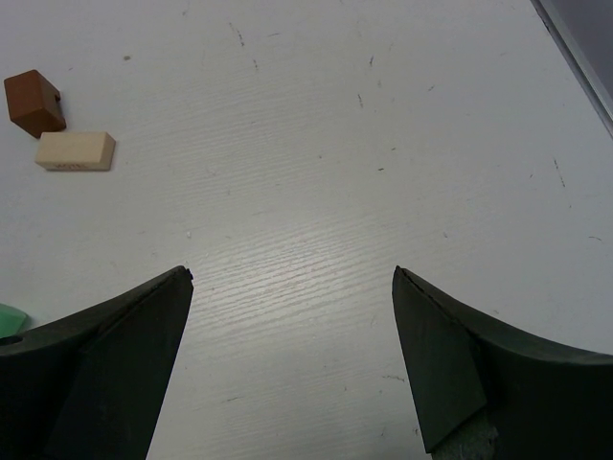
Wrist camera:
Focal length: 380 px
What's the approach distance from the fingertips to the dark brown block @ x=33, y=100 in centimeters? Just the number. 20.6
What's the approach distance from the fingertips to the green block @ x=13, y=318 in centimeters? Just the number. 4.2
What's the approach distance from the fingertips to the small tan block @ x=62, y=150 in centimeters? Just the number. 17.4
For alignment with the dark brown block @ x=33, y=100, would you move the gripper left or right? left
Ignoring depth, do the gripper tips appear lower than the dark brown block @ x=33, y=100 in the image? yes
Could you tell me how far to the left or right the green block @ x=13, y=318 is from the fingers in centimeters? 20.9 to the left
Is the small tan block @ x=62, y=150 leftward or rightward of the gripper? left
